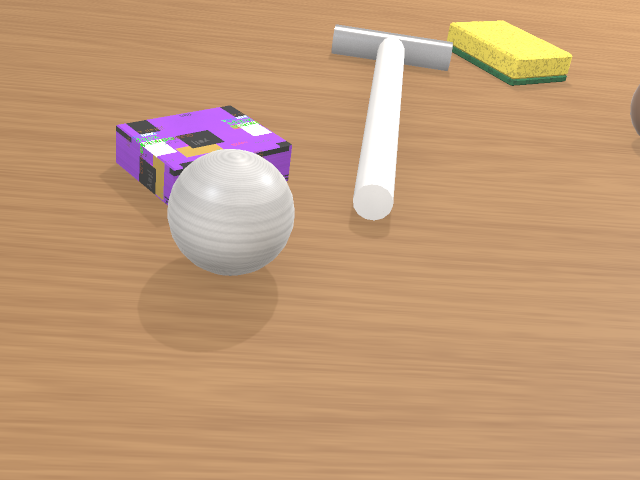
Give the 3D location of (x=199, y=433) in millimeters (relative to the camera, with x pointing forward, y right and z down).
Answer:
(360, -50, 81)

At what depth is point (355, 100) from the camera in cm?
71.6

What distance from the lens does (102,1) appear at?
0.87 m

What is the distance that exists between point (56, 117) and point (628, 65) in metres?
0.59

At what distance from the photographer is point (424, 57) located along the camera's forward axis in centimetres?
79.6

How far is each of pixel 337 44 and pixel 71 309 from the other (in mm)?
455

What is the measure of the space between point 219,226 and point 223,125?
6.33 inches

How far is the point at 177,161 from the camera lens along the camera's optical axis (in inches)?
20.27

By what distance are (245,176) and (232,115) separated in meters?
0.17

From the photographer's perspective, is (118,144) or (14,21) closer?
(118,144)

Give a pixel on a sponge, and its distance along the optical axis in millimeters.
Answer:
[509, 52], 795 millimeters

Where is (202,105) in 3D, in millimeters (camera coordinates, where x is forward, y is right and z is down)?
(666, -91, -104)

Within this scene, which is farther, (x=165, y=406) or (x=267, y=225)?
(x=267, y=225)

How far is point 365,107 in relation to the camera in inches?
27.75

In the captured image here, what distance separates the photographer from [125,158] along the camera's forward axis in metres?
0.55

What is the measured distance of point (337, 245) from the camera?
0.51 metres

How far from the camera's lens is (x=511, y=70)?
792 millimetres

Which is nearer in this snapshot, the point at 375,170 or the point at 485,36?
the point at 375,170

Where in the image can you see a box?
(190, 139)
